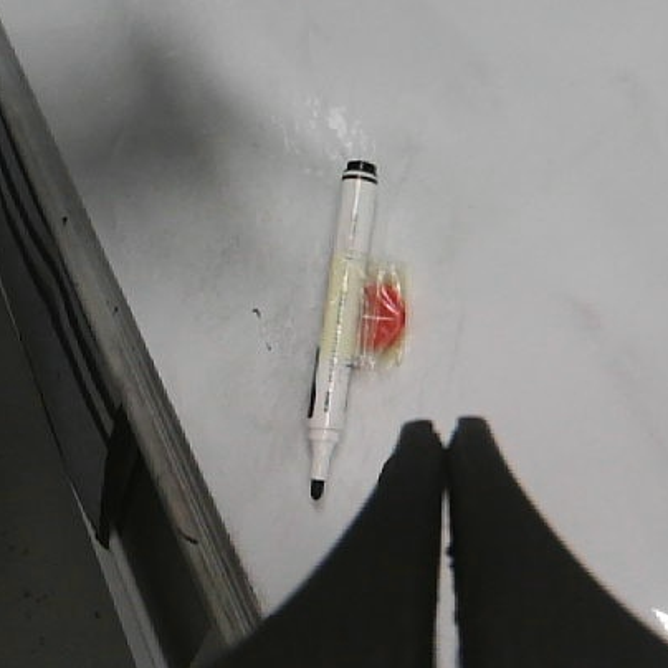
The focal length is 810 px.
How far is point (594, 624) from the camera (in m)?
0.07
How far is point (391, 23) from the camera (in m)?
0.39
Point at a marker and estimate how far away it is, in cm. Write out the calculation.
Location: (336, 356)
Edges: (316, 498), (364, 161)
Apparent size = √((364 - 316)² + (498 - 161)²) = 340 px
True size ≈ 14.7 cm
Distance = focal length · true size / apparent size = 810 · 14.7 / 340 = 35.0 cm
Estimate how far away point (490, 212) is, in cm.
34.4
